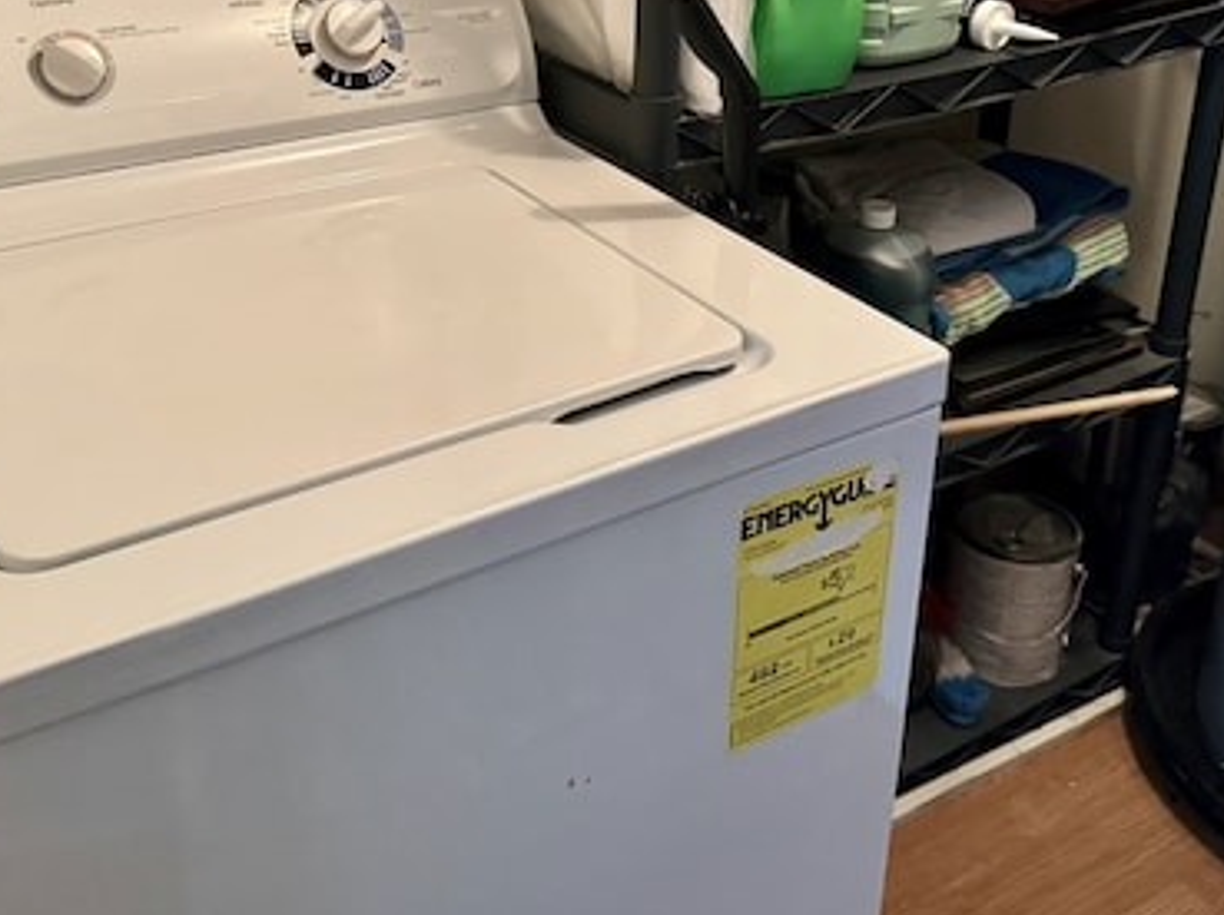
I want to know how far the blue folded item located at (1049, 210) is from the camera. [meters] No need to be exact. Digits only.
2.2
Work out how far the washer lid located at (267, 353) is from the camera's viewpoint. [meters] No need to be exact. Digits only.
1.4
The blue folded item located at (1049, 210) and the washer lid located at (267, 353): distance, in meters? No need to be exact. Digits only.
1.0
